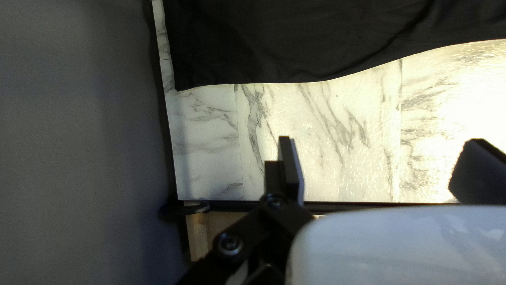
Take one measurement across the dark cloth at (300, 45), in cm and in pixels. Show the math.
Actual size ≈ 50.5 cm
Edges: (170, 45), (448, 45)
Size in the image = 448 − 170 = 278 px
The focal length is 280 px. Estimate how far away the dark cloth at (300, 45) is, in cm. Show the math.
Depth = focal length × actual size / size in the image = 280 × 50.5 / 278 = 50.9 cm
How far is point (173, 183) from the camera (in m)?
0.650
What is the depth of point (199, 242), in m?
0.674
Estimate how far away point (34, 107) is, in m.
0.372
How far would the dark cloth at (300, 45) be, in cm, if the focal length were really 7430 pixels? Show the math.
Depth = focal length × actual size / size in the image = 7430 × 50.5 / 278 = 1349.7 cm
